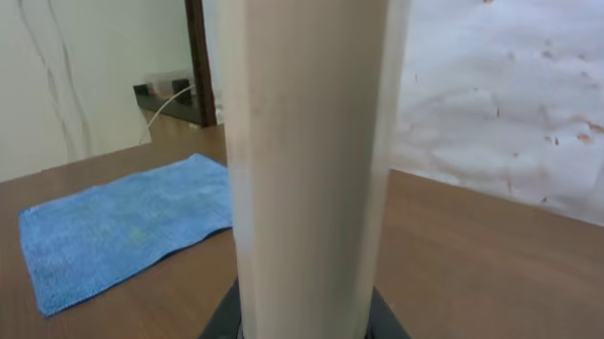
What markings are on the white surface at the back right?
Scattered small brownish spots
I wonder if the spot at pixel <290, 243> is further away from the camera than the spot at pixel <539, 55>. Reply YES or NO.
NO
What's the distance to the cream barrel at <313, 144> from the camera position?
0.054 meters
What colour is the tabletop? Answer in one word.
Brown
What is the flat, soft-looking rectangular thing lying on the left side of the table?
It is a piece of cloth, like a small towel.
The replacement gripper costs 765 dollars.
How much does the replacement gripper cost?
765 dollars
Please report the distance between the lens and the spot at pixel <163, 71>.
1.628 meters
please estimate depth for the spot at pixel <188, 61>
1.699 meters
